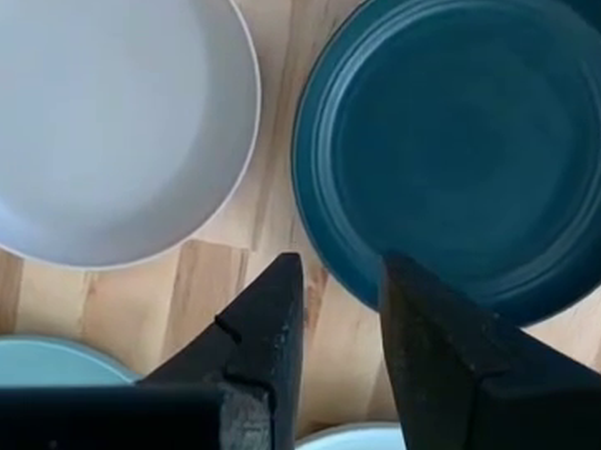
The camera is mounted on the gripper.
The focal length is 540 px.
The off-white plate at x=75, y=83 right or left of gripper?
Answer: left
Moving the charcoal plate at x=480, y=133 toward the off-white plate at x=75, y=83: is that a move to the left or to the right in this view?
Answer: left
